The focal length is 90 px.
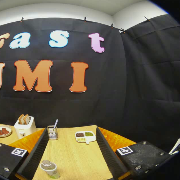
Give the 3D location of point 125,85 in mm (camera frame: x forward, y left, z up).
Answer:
(981, -398, 55)

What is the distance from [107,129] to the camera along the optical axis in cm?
92.9

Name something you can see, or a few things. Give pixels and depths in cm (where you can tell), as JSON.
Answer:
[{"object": "toaster", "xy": [24, 126], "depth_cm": 42.6}, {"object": "wooden table", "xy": [75, 158], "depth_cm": 37.4}, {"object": "wire holder", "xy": [52, 132]}, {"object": "bottle", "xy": [49, 169]}, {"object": "divided dish", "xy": [85, 136], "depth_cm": 61.4}]

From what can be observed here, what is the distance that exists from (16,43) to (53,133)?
3.285 feet

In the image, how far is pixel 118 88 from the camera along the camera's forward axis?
94.9cm

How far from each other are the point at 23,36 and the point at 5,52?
0.260 m

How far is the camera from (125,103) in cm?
98.3

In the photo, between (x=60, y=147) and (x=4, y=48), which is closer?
(x=60, y=147)

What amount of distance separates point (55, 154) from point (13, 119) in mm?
579

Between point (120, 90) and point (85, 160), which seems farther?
point (120, 90)

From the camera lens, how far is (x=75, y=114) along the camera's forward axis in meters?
0.811

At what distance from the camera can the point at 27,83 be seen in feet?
2.117

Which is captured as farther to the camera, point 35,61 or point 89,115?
point 89,115

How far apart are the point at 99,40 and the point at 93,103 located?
31.03 inches

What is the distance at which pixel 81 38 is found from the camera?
0.818 meters

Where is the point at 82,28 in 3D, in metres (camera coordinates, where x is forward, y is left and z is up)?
(0.827, 0.039, 0.789)

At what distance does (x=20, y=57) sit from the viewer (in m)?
0.613

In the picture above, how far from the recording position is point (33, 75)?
2.167ft
